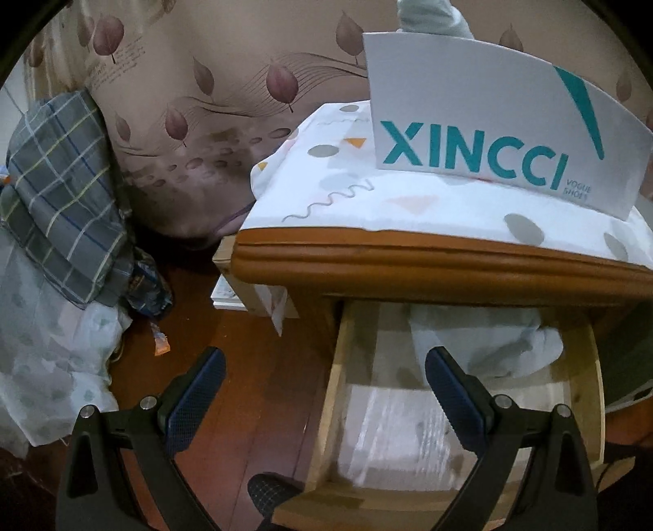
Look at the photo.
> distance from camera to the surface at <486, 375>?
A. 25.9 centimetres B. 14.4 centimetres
A.
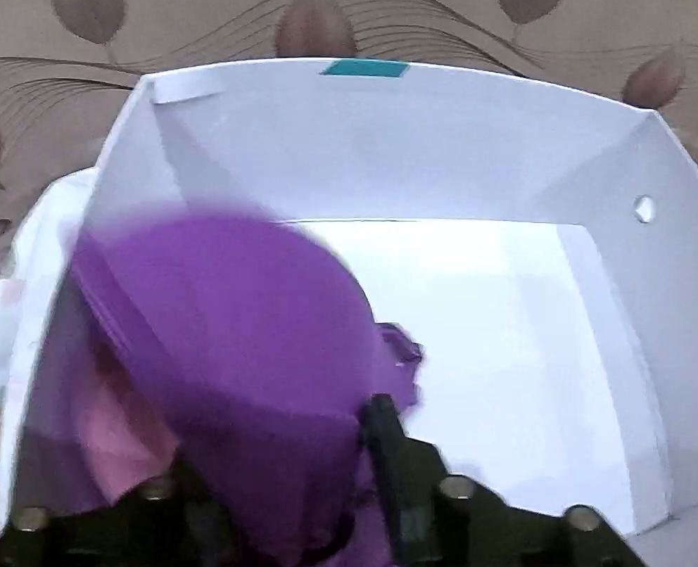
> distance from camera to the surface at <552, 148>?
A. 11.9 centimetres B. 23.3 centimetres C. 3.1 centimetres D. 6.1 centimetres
B.
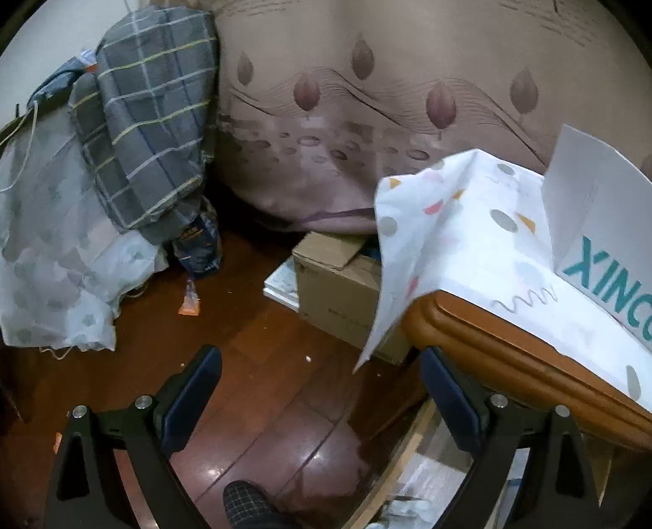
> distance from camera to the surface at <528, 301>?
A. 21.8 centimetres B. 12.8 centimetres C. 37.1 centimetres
B.
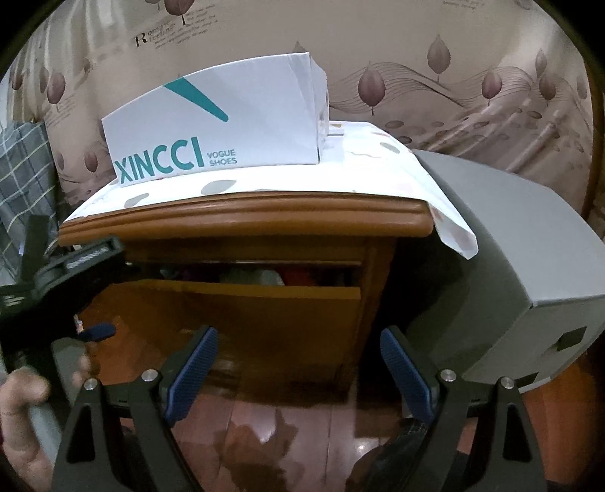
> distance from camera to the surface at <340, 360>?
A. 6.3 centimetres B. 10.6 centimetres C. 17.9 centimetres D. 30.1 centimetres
D.
